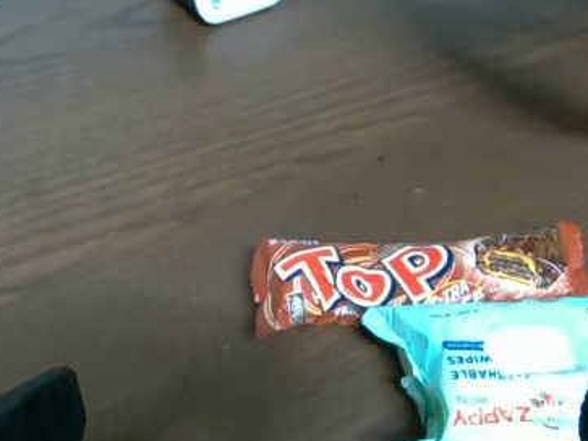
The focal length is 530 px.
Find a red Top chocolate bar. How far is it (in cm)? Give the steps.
Pixel: (316, 279)
Endpoints: (252, 288), (582, 247)
Size in the image = √((582 − 252)² + (288 − 247)²) = 333 px
Actual size ≈ 17.2 cm
Depth = focal length × actual size ÷ size in the image = 530 × 17.2 ÷ 333 = 27.4 cm
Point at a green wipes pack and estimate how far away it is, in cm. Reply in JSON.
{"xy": [504, 360], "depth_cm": 21.0}
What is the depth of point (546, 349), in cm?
21.4
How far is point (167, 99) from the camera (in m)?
0.38
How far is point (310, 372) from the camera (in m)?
0.24
